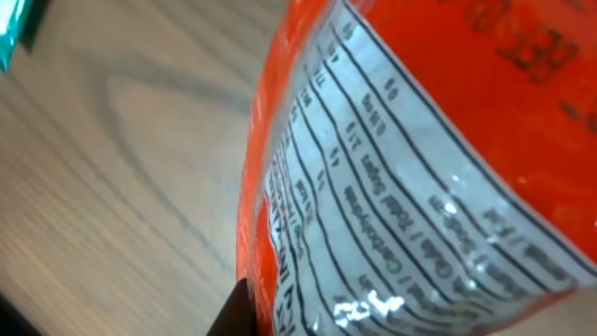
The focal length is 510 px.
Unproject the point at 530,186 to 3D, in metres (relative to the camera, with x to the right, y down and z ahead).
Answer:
(0.024, 0.002, 0.051)

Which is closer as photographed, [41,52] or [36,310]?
[41,52]

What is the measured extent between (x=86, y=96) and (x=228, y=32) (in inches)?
3.47

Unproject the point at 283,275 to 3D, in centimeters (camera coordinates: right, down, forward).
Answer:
(-0.2, 1.5, 7.0)

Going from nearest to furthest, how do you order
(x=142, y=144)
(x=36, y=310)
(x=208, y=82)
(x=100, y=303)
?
(x=208, y=82), (x=142, y=144), (x=100, y=303), (x=36, y=310)

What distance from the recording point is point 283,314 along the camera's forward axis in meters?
0.07

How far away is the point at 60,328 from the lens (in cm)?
29.5

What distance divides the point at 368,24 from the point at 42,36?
234mm

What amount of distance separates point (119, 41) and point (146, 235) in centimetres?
9.2

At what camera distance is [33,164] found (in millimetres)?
273

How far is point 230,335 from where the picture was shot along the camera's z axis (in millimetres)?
70

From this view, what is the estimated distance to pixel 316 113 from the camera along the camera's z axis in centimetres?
6.8

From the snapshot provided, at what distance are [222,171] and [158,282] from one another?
0.237ft

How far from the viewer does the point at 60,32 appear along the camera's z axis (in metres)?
0.24

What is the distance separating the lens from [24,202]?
0.28 m

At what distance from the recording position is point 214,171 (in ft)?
0.72

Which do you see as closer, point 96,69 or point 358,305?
point 358,305

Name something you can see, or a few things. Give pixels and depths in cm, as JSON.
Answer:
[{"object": "pouch", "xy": [563, 88], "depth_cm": 5.1}]
